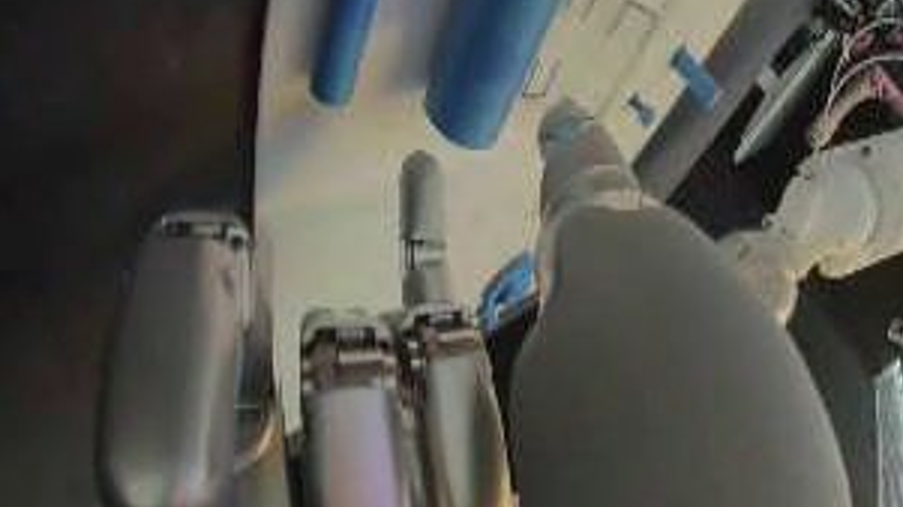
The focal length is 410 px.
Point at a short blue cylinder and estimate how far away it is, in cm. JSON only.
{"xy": [505, 1], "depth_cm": 11.3}
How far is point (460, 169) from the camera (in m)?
0.21
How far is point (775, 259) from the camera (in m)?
0.38
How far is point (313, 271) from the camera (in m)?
0.18
